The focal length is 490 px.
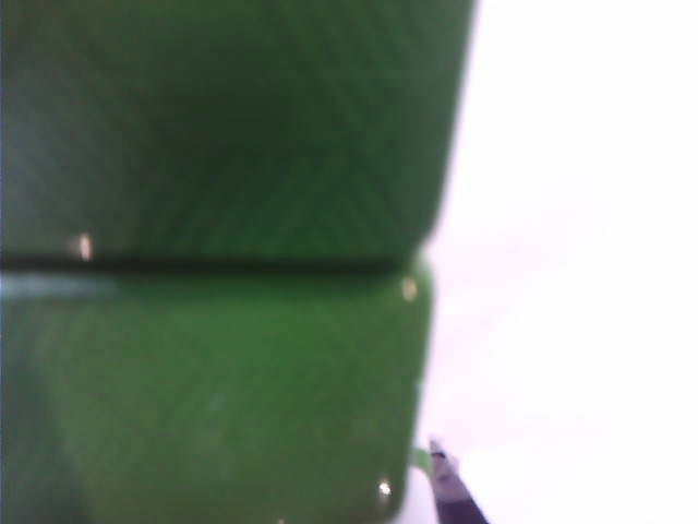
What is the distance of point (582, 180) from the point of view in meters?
0.083

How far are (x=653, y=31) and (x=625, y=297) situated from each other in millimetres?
48

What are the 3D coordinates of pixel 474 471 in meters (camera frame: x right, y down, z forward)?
(0.028, 0.051, 0.122)

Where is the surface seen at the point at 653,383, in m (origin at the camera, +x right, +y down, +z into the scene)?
(0.065, 0.026, 0.109)

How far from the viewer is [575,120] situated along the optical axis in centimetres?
7.7

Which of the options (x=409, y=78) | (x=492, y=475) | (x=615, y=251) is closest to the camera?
(x=409, y=78)

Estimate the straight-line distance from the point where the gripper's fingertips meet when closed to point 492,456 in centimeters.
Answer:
4.9

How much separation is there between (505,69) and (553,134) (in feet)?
0.046

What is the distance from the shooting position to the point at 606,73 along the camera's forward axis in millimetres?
73

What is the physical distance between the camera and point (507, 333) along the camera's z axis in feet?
0.327

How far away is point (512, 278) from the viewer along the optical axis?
93 millimetres

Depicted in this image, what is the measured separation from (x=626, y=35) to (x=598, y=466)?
0.100m

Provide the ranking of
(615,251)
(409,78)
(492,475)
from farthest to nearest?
(492,475) → (615,251) → (409,78)

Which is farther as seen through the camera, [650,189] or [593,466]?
[593,466]

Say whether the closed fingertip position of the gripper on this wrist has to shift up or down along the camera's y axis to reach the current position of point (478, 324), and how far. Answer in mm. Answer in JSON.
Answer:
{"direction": "up", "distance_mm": 26}

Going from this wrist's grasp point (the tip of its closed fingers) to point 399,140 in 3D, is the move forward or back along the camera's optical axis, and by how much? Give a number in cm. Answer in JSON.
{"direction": "back", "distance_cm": 2.1}

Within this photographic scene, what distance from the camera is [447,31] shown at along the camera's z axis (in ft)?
0.220

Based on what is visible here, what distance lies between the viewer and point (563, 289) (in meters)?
0.095

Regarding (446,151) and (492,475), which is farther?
(492,475)

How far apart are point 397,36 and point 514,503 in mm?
118

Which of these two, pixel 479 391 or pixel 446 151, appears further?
pixel 479 391

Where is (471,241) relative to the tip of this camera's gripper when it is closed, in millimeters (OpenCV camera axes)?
(29, -42, -7)

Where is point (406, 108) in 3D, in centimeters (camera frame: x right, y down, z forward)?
(0.7, -2.2, 7.1)

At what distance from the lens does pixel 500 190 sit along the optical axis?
0.082 meters

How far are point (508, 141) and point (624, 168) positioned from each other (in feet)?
0.069

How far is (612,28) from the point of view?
0.070m
